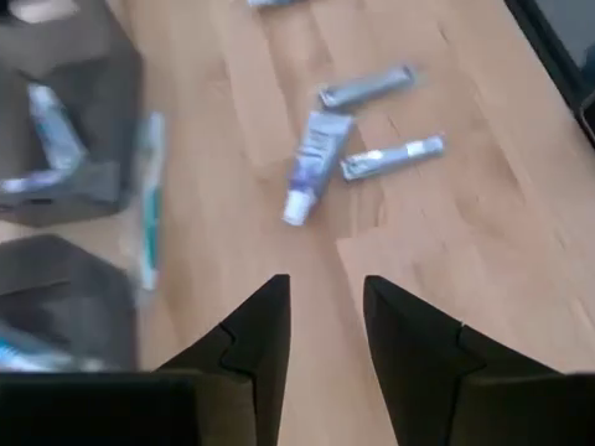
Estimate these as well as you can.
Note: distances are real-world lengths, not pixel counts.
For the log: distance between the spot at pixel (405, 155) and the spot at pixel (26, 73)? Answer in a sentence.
Between the spot at pixel (405, 155) and the spot at pixel (26, 73), the distance is 386 mm.
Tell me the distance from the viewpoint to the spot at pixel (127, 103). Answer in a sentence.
Looking through the camera, the spot at pixel (127, 103) is about 348 mm away.
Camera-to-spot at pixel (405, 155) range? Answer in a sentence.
The spot at pixel (405, 155) is at a depth of 302 mm.
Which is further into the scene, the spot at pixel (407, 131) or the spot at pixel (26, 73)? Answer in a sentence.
Of the spot at pixel (407, 131) and the spot at pixel (26, 73), the one with the larger depth is the spot at pixel (26, 73).
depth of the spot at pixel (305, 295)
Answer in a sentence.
Relative to the camera, the spot at pixel (305, 295) sits at a depth of 293 mm.
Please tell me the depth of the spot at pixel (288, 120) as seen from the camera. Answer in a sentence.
The estimated depth of the spot at pixel (288, 120) from the camera is 340 mm.
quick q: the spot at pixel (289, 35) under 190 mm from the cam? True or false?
false
